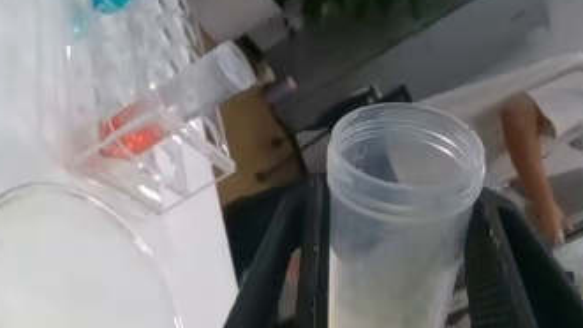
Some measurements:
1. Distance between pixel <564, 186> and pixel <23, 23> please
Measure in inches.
Looks like 71 inches.
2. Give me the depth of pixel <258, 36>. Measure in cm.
373 centimeters from the camera.
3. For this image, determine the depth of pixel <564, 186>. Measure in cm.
I'd estimate 184 centimeters.
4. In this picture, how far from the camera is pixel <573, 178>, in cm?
184 centimeters or so.
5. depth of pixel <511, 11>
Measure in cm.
Close to 335 centimeters.
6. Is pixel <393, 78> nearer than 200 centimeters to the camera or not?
no
